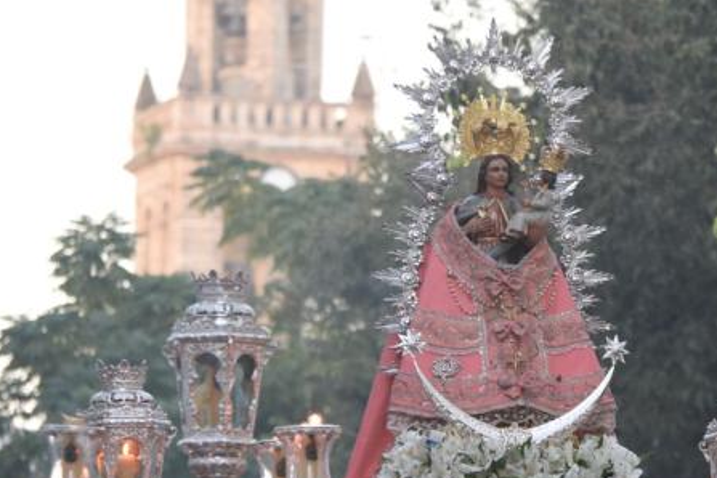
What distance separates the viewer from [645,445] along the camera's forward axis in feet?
136

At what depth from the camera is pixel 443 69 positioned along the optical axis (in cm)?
2618

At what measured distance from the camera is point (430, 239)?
1025 inches

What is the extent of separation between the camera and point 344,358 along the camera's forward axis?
58863mm

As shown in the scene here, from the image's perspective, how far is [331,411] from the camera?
185ft

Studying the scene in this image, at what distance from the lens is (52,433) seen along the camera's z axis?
85.1 feet

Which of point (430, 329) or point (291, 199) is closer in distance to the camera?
point (430, 329)

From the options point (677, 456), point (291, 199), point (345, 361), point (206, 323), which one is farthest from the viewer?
point (291, 199)

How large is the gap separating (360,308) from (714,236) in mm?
20693

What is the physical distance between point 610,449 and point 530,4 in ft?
96.8

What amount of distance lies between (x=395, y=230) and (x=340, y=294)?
116ft

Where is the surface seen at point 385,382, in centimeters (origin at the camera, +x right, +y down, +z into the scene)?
(16, 85, 2585)

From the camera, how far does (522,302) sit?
25.8 metres

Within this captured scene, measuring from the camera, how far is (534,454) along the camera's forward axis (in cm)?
2421

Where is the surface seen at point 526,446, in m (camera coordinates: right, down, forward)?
(0.94, 1.15, 24.26)

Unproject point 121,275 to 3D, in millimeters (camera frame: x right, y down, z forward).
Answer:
(-3368, 512, 61930)

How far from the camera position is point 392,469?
79.3 feet

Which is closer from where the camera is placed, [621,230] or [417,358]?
[417,358]

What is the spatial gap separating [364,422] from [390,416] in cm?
63

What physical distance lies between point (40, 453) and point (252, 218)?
69.4ft

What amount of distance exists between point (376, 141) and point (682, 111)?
87.4 feet

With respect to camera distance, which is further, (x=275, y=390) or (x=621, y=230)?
(x=275, y=390)

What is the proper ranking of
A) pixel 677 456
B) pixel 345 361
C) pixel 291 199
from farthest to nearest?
pixel 291 199
pixel 345 361
pixel 677 456
